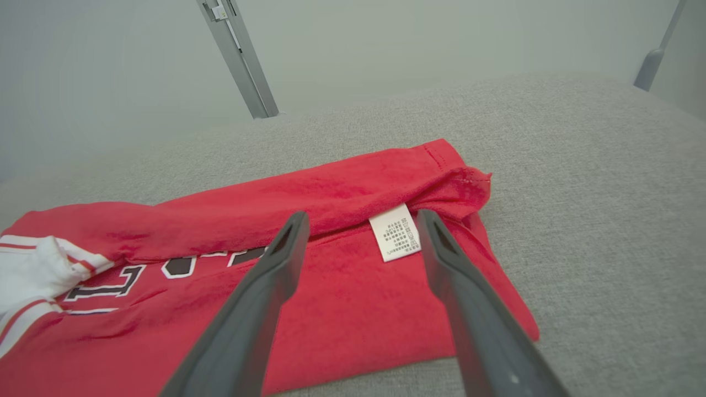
**Question:** How far off is the spot at x=160, y=360 from whoever took this picture (inches)? Number only.
**Answer:** 5.8

**Question:** I'm trying to figure out if the spot at x=183, y=331 or the spot at x=135, y=176 is closer to the camera. Which?
**Answer:** spot at x=183, y=331

**Question:** I want to know how far the spot at x=63, y=278 is from the camera. Use inches. Number only.
**Answer:** 7.1

**Question:** 3in: is the spot at x=163, y=344 farther than that from the camera?
**Answer:** Yes

**Question:** The spot at x=590, y=138 — depth (inches)? Number only.
**Answer:** 8.8

**Question:** How far off is the spot at x=201, y=263 from whoever took this picture (inches)? Number only.
**Answer:** 7.4

**Question:** What's the straight distance from the spot at x=183, y=331 over to the spot at x=63, y=278 (inches)? Number only.
**Answer:** 4.3

